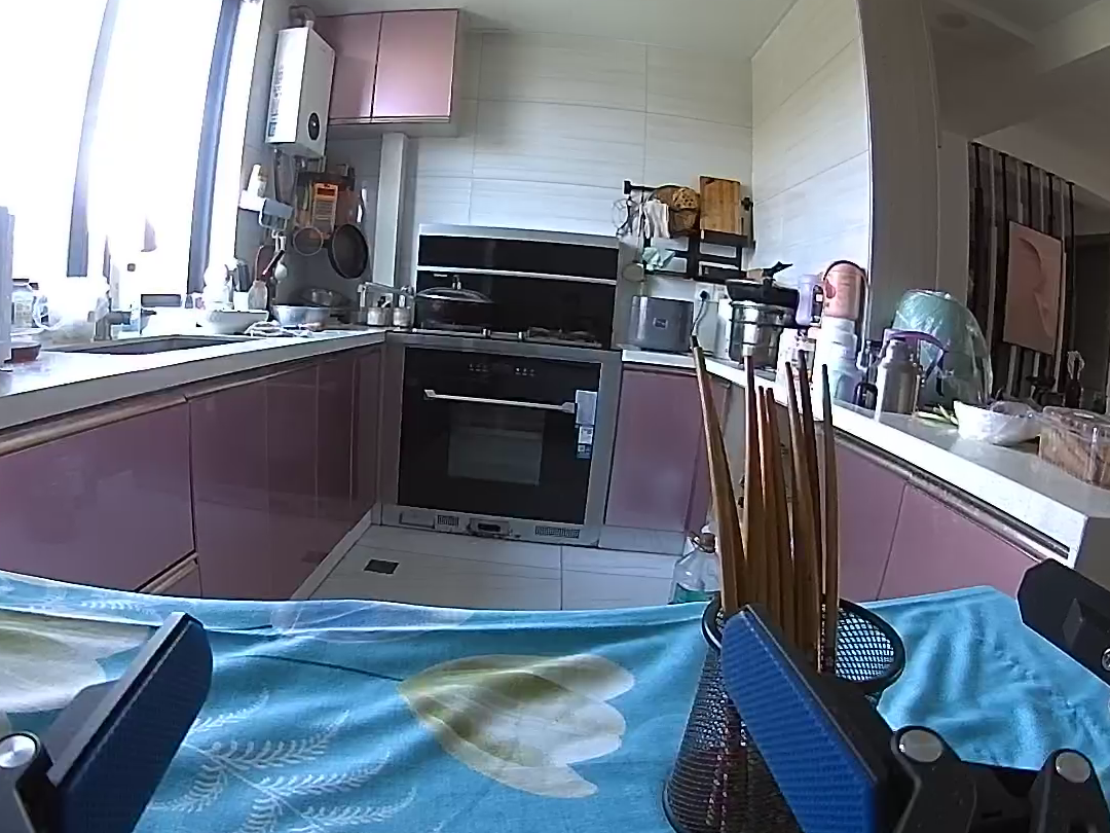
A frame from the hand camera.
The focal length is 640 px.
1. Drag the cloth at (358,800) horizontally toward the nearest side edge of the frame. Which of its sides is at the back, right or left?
right
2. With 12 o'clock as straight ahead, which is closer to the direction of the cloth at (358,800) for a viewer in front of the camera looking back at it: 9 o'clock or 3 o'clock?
3 o'clock
